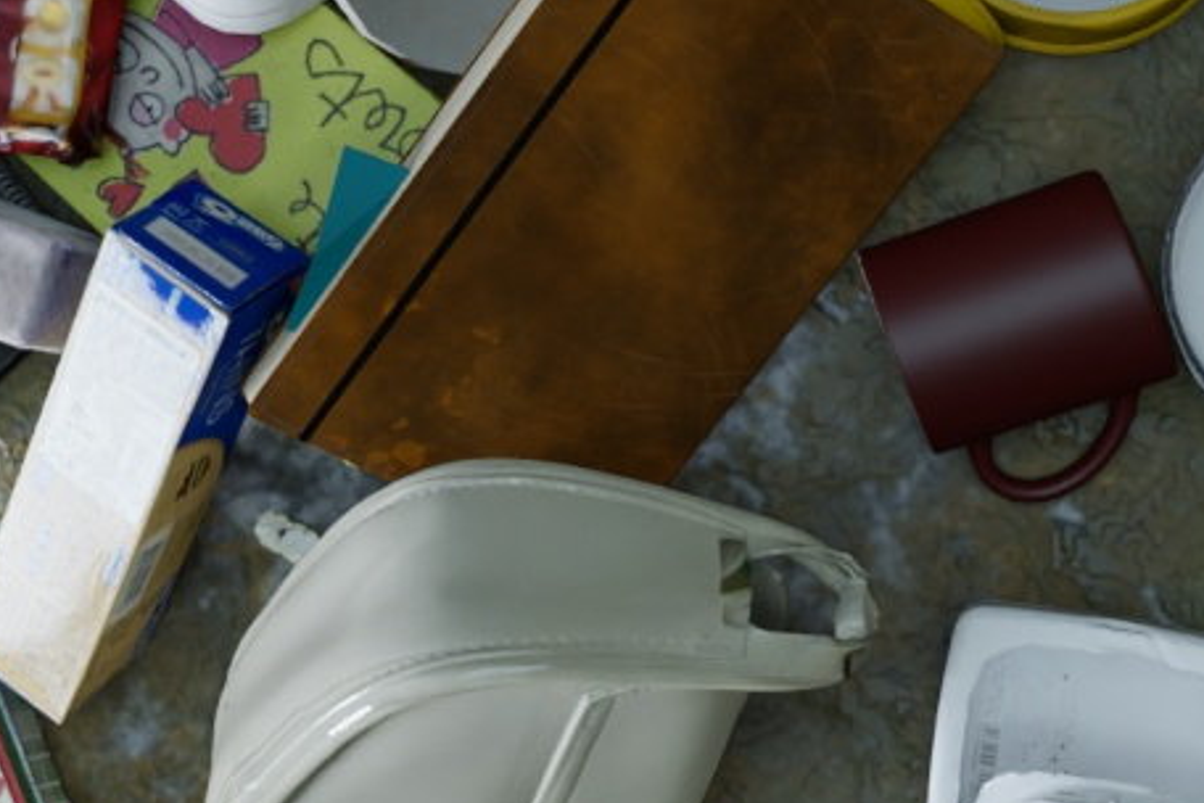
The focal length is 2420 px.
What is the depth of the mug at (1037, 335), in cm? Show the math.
Edges: (976, 208), (1081, 486)
Actual size ~ 10.0 cm
Apparent size = sqrt((1081 - 976)**2 + (486 - 208)**2) = 297 px
Distance from the camera = focal length * actual size / apparent size = 2420 * 10.0 / 297 = 81.5 cm
